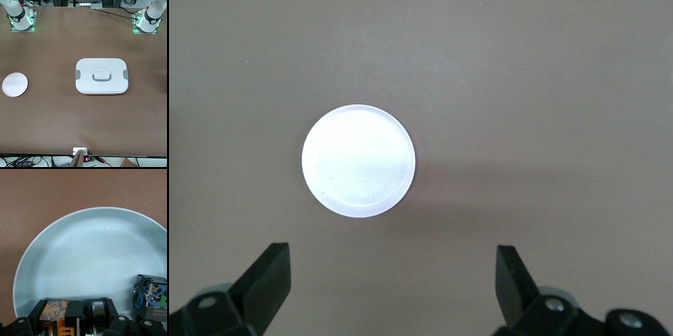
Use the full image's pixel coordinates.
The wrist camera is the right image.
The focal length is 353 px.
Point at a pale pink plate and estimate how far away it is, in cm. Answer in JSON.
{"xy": [359, 161], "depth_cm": 57.9}
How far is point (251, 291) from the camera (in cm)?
11.5
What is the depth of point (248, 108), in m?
0.587
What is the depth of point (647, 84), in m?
0.564
